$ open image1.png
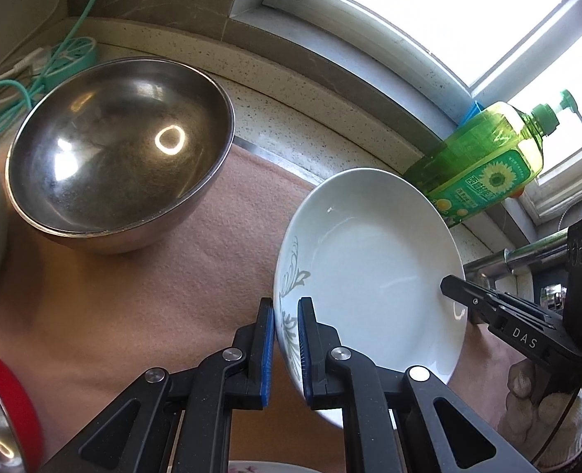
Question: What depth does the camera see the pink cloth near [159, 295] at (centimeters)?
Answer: 14.6

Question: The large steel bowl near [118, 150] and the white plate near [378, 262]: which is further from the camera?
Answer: white plate

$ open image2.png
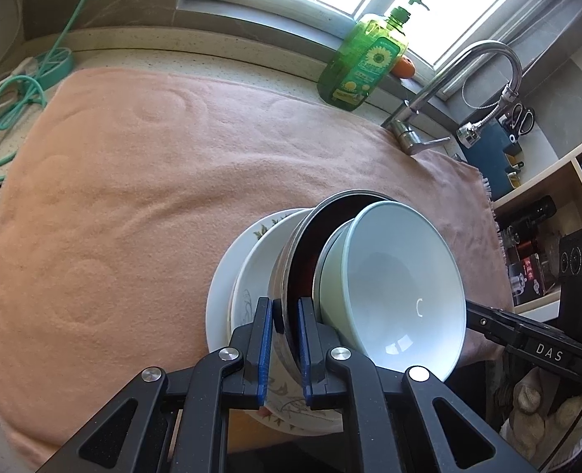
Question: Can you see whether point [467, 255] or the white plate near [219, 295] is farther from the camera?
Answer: point [467, 255]

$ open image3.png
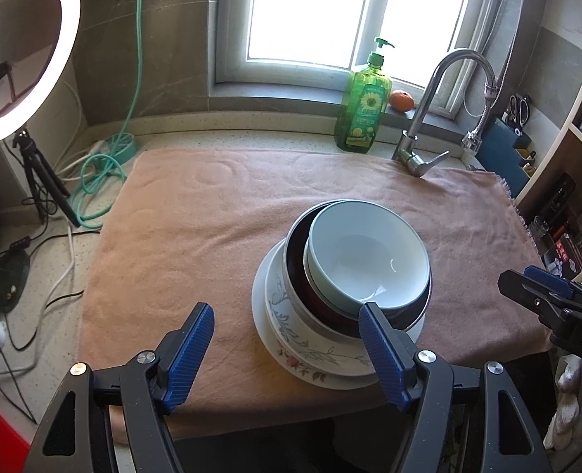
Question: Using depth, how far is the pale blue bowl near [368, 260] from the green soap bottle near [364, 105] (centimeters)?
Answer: 39.7

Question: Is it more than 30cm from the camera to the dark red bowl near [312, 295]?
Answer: no

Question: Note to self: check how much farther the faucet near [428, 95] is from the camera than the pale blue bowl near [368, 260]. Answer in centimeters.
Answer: 16.6

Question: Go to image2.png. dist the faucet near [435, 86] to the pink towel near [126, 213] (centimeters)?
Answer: 47.8

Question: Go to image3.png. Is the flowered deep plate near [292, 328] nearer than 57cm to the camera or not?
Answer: yes

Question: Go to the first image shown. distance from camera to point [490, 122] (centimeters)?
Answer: 18.6

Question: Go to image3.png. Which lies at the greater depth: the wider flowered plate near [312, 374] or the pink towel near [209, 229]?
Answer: pink towel

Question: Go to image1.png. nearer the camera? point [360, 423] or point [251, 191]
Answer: point [360, 423]

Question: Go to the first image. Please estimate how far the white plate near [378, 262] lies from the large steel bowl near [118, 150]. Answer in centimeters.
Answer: 20.2

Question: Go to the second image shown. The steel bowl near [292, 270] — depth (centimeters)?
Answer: 12.2

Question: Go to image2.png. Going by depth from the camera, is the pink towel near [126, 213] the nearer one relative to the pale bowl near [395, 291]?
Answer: no

